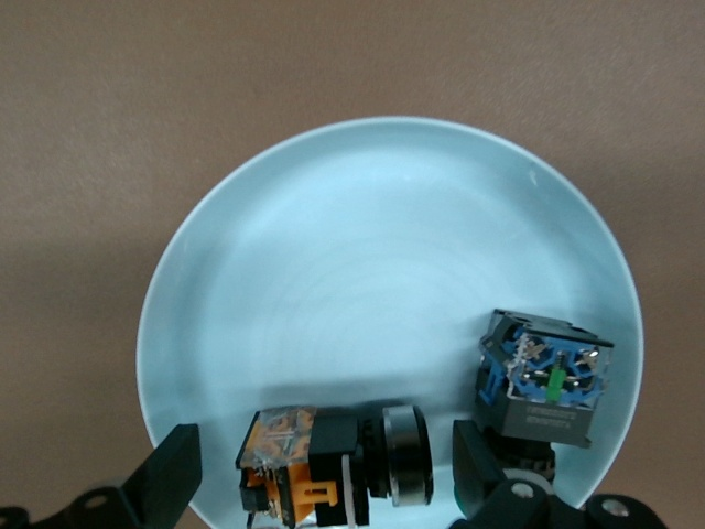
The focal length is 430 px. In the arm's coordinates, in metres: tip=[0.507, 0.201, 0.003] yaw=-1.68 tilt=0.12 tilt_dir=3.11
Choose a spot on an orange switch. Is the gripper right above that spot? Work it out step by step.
Orange switch: pixel (332, 462)
Where the gripper would land: (329, 430)
Gap right in the image ≈ 0.002 m
Gap up in the image ≈ 0.002 m
Image right, in the arm's axes = (cos(yaw), sin(yaw)) = (cos(-1.68), sin(-1.68)) = (-0.109, -0.994)
Image up, in the arm's axes = (-sin(yaw), cos(yaw)) = (0.994, -0.109)
Move = gap right × image right + gap up × image up = 0.002 × (-0.109, -0.994) + 0.002 × (0.994, -0.109) = (0.002, -0.002) m
New position = tip + move = (0.507, 0.201) + (0.002, -0.002) = (0.509, 0.199) m
Distance to move = √(0.002² + (-0.002)²) = 0.003 m
Lined up (within 0.02 m)? 0.003 < 0.02, so yes
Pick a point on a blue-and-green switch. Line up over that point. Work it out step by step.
Blue-and-green switch: pixel (543, 380)
Where the gripper would land: (329, 430)
Gap right in the image ≈ 0.076 m
Gap up in the image ≈ 0.026 m
Image right, in the arm's axes = (cos(yaw), sin(yaw)) = (cos(-1.68), sin(-1.68)) = (-0.109, -0.994)
Image up, in the arm's axes = (-sin(yaw), cos(yaw)) = (0.994, -0.109)
Move = gap right × image right + gap up × image up = 0.076 × (-0.109, -0.994) + 0.026 × (0.994, -0.109) = (0.018, -0.078) m
New position = tip + move = (0.507, 0.201) + (0.018, -0.078) = (0.525, 0.123) m
Distance to move = √(0.018² + (-0.078)²) = 0.080 m
Lined up already (within 0.02 m)? 0.080 ≥ 0.02, so no
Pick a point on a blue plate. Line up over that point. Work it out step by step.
Blue plate: pixel (365, 211)
Where the gripper would land: (329, 430)
Gap right in the image ≈ 0.015 m
Gap up in the image ≈ 0.083 m
Image right, in the arm's axes = (cos(yaw), sin(yaw)) = (cos(-1.68), sin(-1.68)) = (-0.109, -0.994)
Image up, in the arm's axes = (-sin(yaw), cos(yaw)) = (0.994, -0.109)
Move = gap right × image right + gap up × image up = 0.015 × (-0.109, -0.994) + 0.083 × (0.994, -0.109) = (0.081, -0.024) m
New position = tip + move = (0.507, 0.201) + (0.081, -0.024) = (0.588, 0.177) m
Distance to move = √(0.081² + (-0.024)²) = 0.084 m
Lined up already (within 0.02 m)? 0.084 ≥ 0.02, so no
